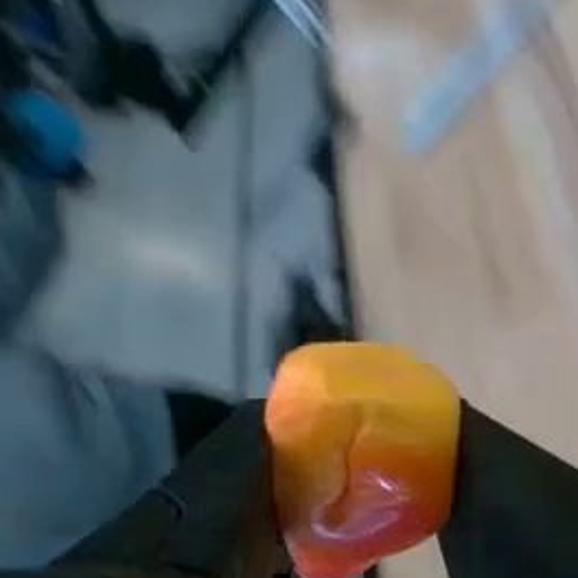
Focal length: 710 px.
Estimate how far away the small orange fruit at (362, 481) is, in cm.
9.9
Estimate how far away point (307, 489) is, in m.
0.091
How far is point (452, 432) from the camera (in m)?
0.090
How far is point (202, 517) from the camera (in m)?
0.067
